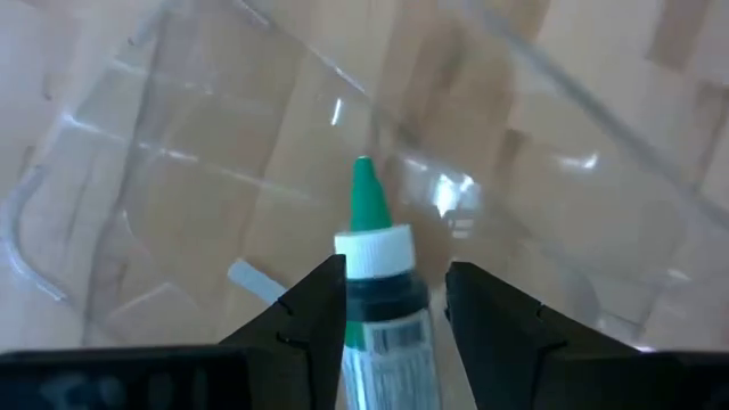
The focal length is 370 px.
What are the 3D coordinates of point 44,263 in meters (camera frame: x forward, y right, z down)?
(0.150, -0.133, 0.023)

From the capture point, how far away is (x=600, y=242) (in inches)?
6.15

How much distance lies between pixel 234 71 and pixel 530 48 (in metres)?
0.120

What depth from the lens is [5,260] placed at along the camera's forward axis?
0.150 meters

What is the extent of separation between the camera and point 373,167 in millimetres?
148

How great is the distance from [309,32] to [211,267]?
104 mm

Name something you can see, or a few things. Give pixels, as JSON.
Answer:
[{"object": "green-tipped bottle", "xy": [376, 285]}]

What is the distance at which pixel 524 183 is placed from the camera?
0.504 ft

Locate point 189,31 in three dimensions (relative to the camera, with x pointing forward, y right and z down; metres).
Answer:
(0.146, -0.071, -0.071)

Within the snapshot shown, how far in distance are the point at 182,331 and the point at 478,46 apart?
17.0 centimetres

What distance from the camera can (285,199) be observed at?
0.496 feet

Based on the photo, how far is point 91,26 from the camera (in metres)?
0.144

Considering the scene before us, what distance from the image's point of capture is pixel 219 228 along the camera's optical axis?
151mm

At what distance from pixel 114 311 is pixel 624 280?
21.7cm

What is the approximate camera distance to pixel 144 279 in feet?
0.498
